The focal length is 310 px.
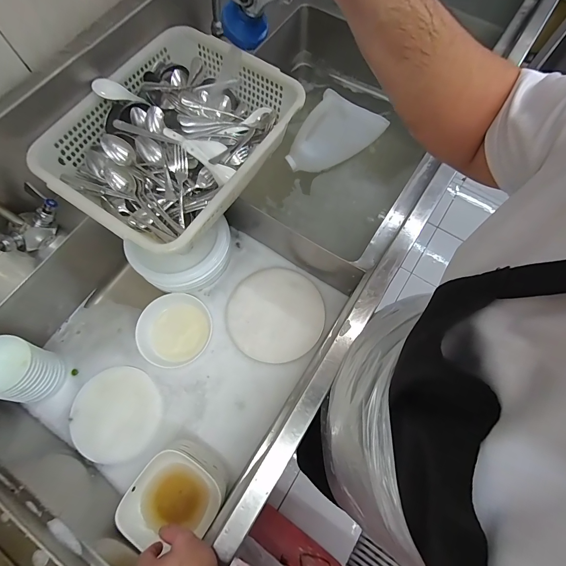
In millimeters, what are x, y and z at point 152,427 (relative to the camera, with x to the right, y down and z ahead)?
(-277, 306, 667)

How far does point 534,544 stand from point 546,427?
0.050m

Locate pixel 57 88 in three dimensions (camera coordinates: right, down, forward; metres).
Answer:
(-0.399, -0.343, 0.556)

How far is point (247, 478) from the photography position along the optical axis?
1.651 feet

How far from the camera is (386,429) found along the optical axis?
0.888 ft

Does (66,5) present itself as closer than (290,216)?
Yes

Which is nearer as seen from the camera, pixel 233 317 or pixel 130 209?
pixel 130 209

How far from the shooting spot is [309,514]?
1202mm

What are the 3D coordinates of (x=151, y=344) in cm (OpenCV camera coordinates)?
(-30.7, 14.4, 73.7)

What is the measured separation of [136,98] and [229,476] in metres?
0.777

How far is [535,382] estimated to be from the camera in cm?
16.7

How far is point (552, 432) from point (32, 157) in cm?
75.1

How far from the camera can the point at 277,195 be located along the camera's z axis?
0.855 metres

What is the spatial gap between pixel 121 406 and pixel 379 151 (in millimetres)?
939

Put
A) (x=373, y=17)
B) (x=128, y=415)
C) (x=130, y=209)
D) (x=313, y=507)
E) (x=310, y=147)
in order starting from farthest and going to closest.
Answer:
(x=313, y=507) → (x=310, y=147) → (x=128, y=415) → (x=130, y=209) → (x=373, y=17)

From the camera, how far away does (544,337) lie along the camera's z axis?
0.172m

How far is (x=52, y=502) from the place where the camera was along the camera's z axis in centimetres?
54.8

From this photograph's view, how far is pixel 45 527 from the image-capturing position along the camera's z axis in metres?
0.461

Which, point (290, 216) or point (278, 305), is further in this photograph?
point (290, 216)

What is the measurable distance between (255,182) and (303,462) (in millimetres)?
755

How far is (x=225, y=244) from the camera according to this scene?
0.725 meters

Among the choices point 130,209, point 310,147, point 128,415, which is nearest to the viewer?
point 130,209

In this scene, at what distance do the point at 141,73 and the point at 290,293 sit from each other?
0.553m
